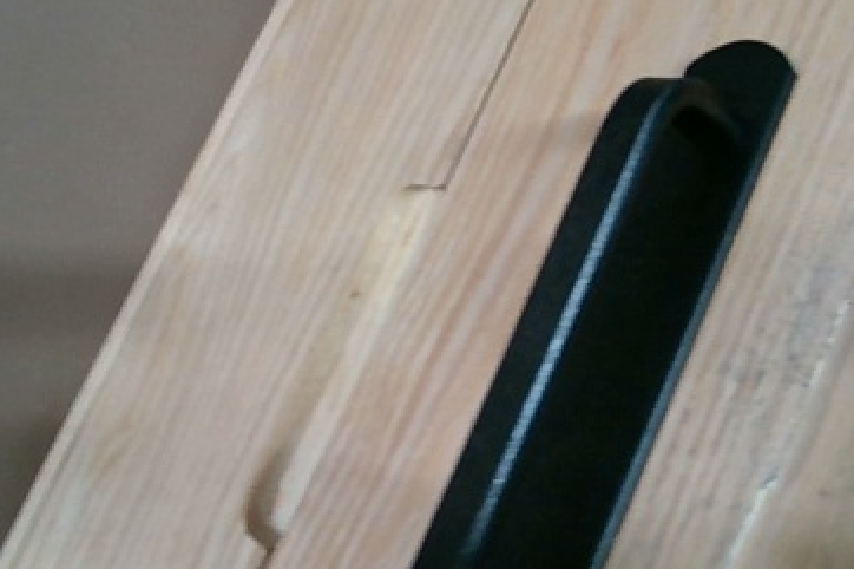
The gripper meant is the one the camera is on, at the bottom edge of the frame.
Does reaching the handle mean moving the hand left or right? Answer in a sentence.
With respect to the fingers, the handle is located on the right.
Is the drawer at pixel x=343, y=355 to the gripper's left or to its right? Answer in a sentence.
With the gripper as reference, the drawer sits to the right.
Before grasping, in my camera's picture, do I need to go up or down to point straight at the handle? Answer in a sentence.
Aiming the end effector at the handle requires, in the camera image, a move up.
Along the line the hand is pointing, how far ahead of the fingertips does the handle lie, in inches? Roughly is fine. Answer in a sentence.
The fingertips would draw even with the handle after a forward move of 1 in.
